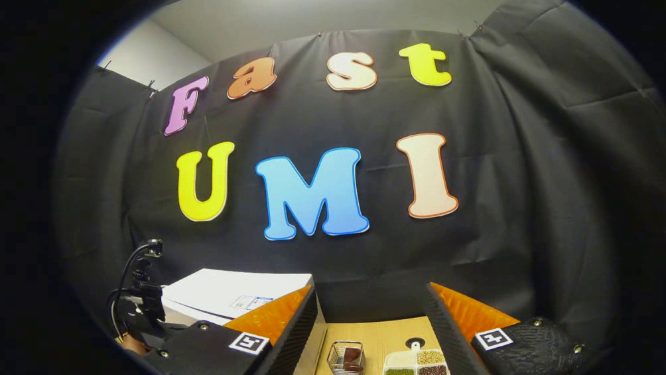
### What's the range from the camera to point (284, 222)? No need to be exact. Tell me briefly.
Looking through the camera, point (284, 222) is about 66cm away.

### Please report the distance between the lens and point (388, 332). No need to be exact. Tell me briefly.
Seen from the camera, point (388, 332) lies at a depth of 47cm.

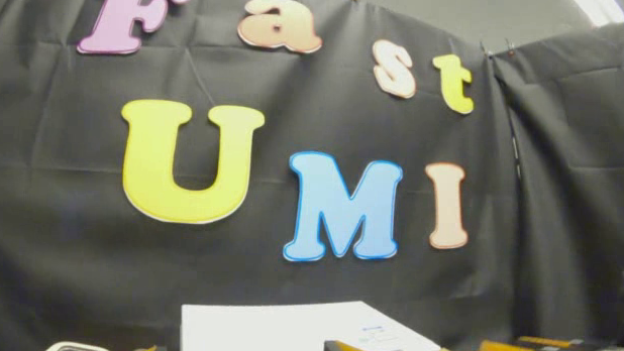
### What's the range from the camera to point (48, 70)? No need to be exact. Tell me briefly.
Looking through the camera, point (48, 70) is about 58cm away.

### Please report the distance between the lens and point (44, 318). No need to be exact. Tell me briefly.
Seen from the camera, point (44, 318) lies at a depth of 48cm.

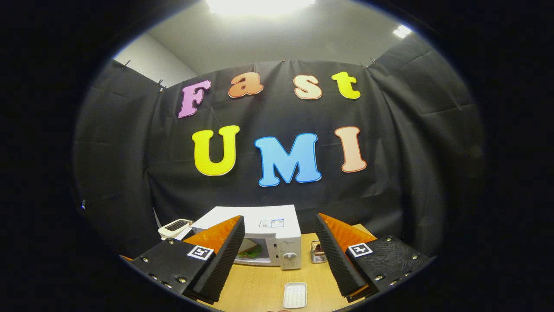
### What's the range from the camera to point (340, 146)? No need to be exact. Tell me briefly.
Looking through the camera, point (340, 146) is about 75cm away.

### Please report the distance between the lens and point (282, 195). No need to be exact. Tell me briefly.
Seen from the camera, point (282, 195) lies at a depth of 74cm.

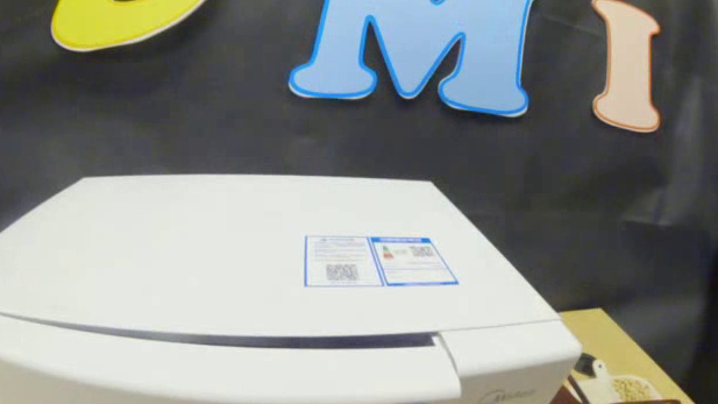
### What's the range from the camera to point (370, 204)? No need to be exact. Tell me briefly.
Looking through the camera, point (370, 204) is about 32cm away.

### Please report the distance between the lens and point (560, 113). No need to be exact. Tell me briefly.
Seen from the camera, point (560, 113) lies at a depth of 53cm.

